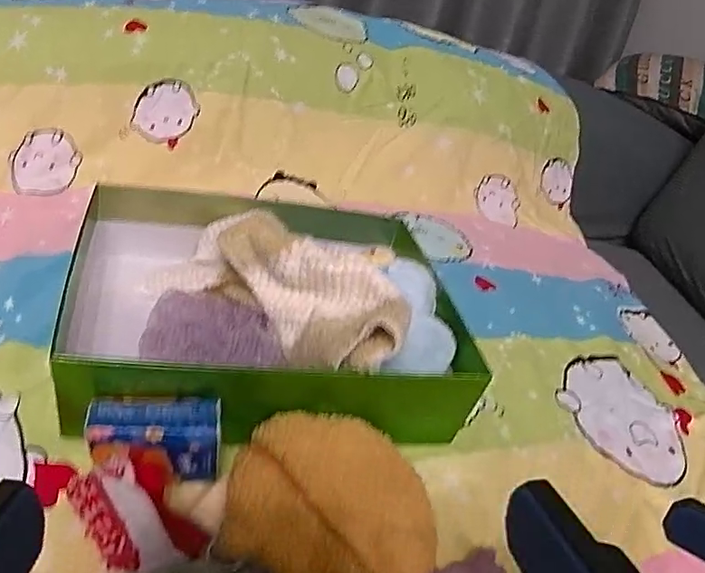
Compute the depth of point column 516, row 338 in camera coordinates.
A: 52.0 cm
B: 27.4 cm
A
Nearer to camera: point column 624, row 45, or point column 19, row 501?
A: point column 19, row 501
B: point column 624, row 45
A
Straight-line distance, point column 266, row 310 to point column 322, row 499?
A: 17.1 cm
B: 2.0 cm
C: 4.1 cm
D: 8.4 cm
A
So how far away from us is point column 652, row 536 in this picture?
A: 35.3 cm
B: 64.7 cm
A
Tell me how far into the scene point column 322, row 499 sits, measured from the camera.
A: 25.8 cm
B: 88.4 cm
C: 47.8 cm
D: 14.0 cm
A
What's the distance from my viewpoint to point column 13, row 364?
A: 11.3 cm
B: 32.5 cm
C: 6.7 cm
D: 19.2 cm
B
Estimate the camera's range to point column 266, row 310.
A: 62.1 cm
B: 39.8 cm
B
